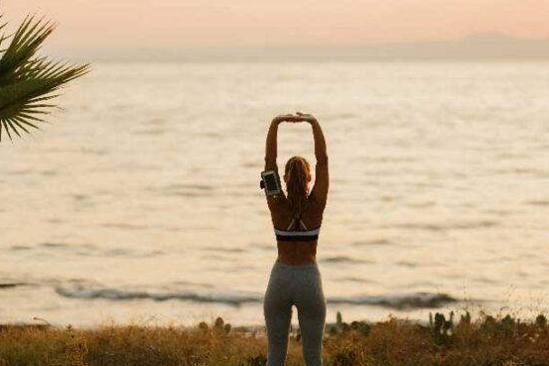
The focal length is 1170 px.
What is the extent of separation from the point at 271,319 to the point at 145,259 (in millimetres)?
20340

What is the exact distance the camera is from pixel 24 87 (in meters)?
9.67

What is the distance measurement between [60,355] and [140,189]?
118 ft

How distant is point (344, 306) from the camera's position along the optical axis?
21.6 metres

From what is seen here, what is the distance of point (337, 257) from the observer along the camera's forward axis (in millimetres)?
28374

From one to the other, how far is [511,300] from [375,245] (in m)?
9.50

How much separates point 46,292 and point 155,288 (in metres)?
2.31

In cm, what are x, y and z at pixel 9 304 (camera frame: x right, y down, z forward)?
(-479, 219, 2114)

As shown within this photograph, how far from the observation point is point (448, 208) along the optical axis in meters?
41.1

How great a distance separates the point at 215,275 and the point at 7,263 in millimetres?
4934

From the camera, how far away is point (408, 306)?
860 inches

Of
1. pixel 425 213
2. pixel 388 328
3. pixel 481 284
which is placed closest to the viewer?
pixel 388 328

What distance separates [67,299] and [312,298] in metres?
15.0

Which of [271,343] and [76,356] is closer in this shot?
[271,343]

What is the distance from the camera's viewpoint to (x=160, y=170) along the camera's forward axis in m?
55.5

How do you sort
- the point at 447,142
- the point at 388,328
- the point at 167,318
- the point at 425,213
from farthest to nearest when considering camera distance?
1. the point at 447,142
2. the point at 425,213
3. the point at 167,318
4. the point at 388,328

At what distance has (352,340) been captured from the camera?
10.9 meters

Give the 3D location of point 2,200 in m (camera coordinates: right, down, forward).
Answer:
(-9.71, 0.62, 41.83)

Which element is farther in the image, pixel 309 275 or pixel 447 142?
pixel 447 142

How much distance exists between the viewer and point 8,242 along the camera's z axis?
3068cm

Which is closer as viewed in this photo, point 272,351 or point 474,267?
point 272,351

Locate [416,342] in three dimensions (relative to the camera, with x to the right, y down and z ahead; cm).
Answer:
(141, 158, 1151)

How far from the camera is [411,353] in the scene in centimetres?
1105
